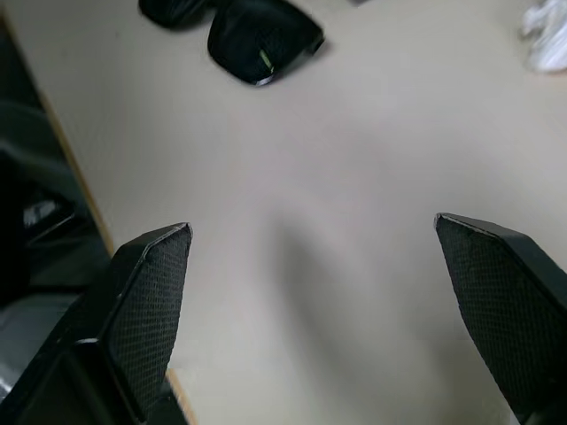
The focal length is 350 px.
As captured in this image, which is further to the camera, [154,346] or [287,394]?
[287,394]

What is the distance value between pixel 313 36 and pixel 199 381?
19.3 centimetres

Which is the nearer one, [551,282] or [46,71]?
[551,282]

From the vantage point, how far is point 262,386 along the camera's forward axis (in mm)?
138

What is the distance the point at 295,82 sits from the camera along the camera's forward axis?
0.212 meters

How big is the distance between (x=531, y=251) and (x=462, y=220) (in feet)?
0.070

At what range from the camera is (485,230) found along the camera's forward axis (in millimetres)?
78

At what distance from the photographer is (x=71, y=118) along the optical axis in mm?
212

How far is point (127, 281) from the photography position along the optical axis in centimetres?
6.3

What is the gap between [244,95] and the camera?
0.210 meters

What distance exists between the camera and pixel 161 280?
7.7cm

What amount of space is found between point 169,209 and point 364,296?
103mm

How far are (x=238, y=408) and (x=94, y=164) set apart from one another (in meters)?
0.150

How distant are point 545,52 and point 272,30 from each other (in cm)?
15.3

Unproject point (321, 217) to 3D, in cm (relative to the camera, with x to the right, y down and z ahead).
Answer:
(1.9, 0.3, 16.6)

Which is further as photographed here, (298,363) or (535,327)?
(298,363)

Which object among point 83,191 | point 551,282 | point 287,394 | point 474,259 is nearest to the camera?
point 551,282

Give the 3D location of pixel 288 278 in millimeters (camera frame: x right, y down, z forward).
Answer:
(4, 30, 154)

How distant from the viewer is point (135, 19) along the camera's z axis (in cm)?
24.6

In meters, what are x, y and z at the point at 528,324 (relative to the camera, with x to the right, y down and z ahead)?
(0.045, 0.021, 0.063)

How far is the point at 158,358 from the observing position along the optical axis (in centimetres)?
7.1

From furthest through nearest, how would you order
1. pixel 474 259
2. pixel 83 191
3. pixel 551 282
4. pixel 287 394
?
pixel 83 191 > pixel 287 394 > pixel 474 259 > pixel 551 282

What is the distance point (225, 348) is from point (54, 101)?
7.53 inches
